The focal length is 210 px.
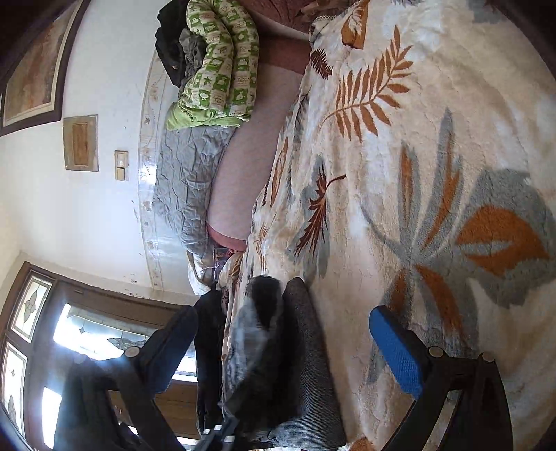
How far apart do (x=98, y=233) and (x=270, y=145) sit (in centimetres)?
126.9

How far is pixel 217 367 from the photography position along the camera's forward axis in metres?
0.717

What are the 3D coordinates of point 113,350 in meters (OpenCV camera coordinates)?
(-1.163, 0.734, 0.995)

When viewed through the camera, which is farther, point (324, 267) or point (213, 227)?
point (213, 227)

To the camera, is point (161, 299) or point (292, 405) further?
point (161, 299)

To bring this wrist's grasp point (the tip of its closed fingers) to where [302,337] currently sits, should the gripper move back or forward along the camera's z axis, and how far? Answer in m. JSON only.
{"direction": "forward", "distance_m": 0.062}

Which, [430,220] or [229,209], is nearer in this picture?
[430,220]

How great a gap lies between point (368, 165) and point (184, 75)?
0.686 m

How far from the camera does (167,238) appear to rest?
1131 millimetres

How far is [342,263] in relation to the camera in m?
0.182

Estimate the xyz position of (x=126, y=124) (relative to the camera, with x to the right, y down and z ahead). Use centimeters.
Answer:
(-70.1, -54.5, 65.7)

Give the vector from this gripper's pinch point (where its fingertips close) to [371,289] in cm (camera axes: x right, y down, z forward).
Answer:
(6.1, -0.5, 0.8)

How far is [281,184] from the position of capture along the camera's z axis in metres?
0.417

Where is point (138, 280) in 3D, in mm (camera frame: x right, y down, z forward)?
(-1087, 273, 1345)

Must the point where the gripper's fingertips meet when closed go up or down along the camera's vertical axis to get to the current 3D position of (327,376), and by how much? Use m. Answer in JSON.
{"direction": "down", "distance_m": 0.078}

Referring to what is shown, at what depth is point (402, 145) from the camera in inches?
4.92

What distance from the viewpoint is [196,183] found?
2.119 ft

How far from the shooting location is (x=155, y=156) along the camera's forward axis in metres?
0.795

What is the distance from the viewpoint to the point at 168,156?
685 mm

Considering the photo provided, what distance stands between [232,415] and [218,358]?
0.718 meters

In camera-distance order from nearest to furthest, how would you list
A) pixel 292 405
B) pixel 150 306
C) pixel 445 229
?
pixel 445 229, pixel 292 405, pixel 150 306

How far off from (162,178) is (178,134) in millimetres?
255

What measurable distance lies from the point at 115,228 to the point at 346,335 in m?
1.395

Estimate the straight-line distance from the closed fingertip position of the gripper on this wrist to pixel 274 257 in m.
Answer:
0.210

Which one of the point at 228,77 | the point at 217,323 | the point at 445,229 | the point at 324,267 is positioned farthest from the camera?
the point at 217,323

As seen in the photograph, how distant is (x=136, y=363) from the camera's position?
0.056 metres

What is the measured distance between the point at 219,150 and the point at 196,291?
74.0 centimetres
